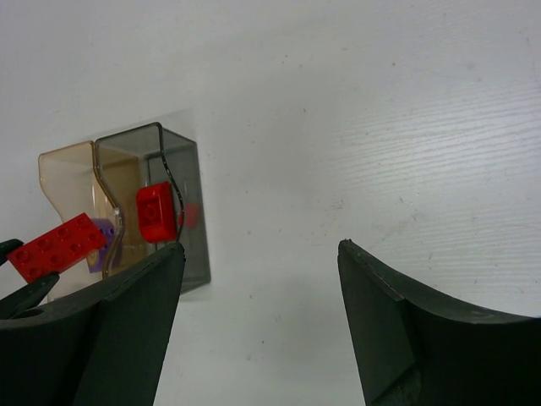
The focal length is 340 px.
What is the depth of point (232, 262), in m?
0.338
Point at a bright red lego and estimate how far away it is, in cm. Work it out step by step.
Location: (55, 251)
Endpoints: (48, 232), (67, 268)
Size in pixels = √((67 - 48)² + (268 - 232)²) = 41 px
Physical size ≈ 3.2 cm
Depth = focal length · physical size / size in pixels = 340 · 3.2 / 41 = 26.5 cm
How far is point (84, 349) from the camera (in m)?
0.072
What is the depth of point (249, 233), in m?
0.333
